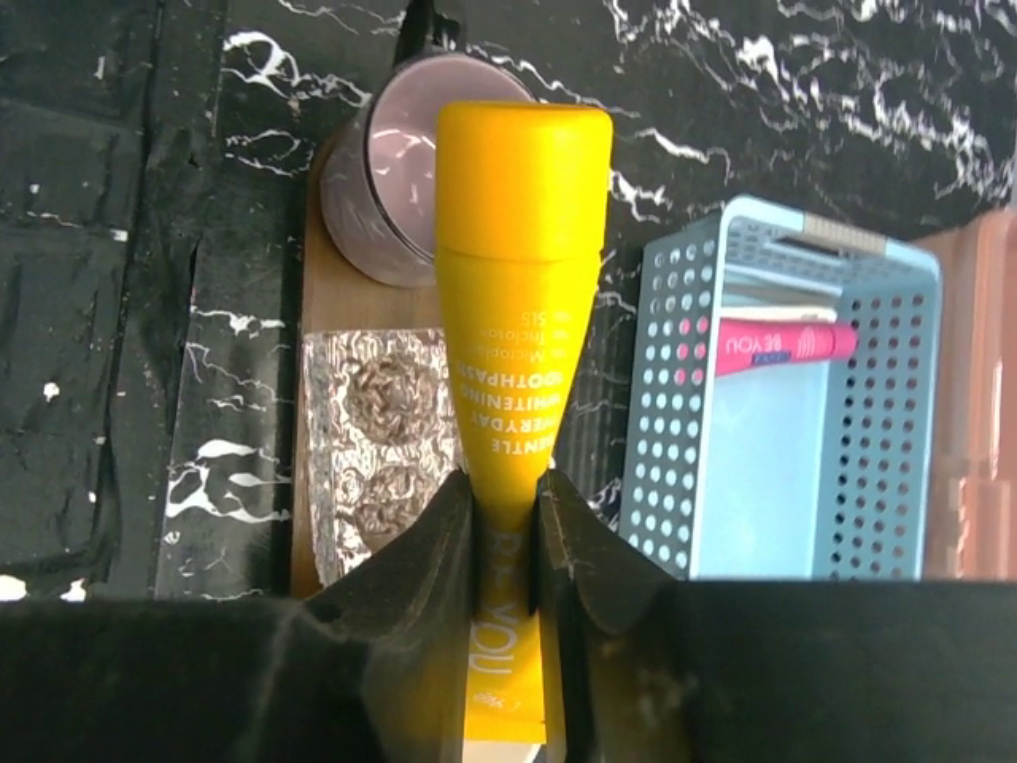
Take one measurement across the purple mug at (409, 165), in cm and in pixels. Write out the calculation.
Actual size: about 10.6 cm
Endpoints: (354, 266), (468, 57)
Size in the image = sqrt((468 - 354)^2 + (266 - 57)^2) = 238 px
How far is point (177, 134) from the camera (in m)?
0.33
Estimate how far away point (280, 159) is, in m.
0.35
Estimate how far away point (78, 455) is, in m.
0.32
